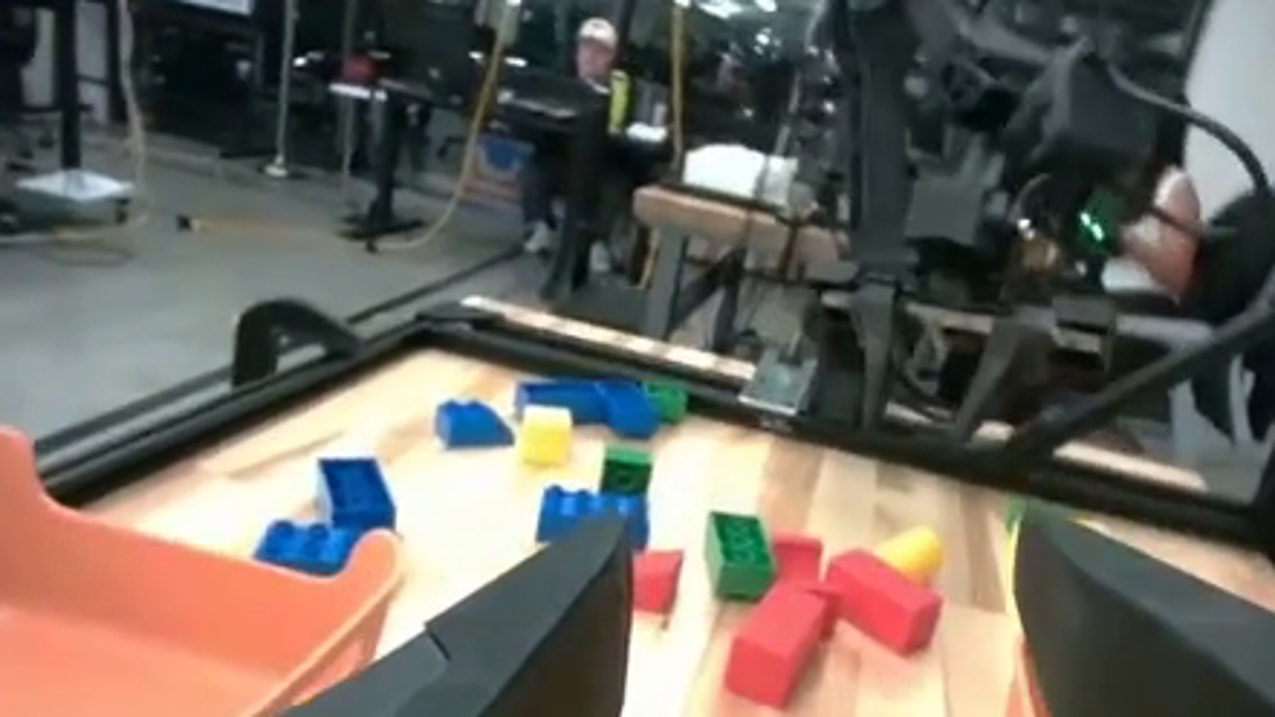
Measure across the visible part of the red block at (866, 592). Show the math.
Physical size ≈ 6.5 cm
Edges: (828, 569), (932, 632)
Size in the image = sqrt((932 - 828)^2 + (632 - 569)^2) = 122 px
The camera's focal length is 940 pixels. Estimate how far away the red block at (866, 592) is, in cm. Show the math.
Depth = focal length * physical size / size in the image = 940 * 6.5 / 122 = 50.1 cm
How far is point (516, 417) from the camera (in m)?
0.71
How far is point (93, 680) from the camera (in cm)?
36.0
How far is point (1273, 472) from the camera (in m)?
0.74
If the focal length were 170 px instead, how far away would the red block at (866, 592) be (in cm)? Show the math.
Depth = focal length * physical size / size in the image = 170 * 6.5 / 122 = 9.1 cm
